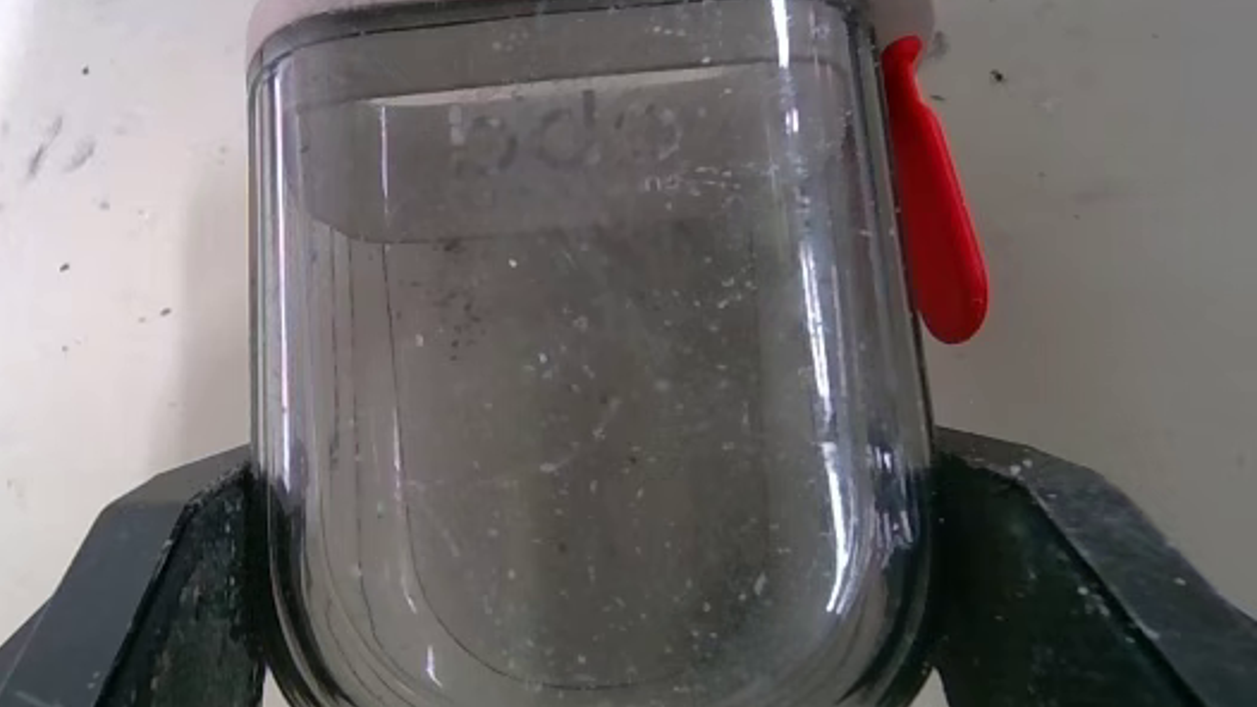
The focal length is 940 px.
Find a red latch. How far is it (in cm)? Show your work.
Location: (935, 220)
Edge pixels: (890, 47), (965, 343)
Apparent size = √((965 - 890)² + (343 - 47)²) = 305 px
Real size ≈ 3.2 cm
Distance = focal length × real size / apparent size = 940 × 3.2 / 305 = 9.9 cm
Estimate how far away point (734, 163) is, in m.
0.086
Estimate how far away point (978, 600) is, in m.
0.083
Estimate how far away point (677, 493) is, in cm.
8.4
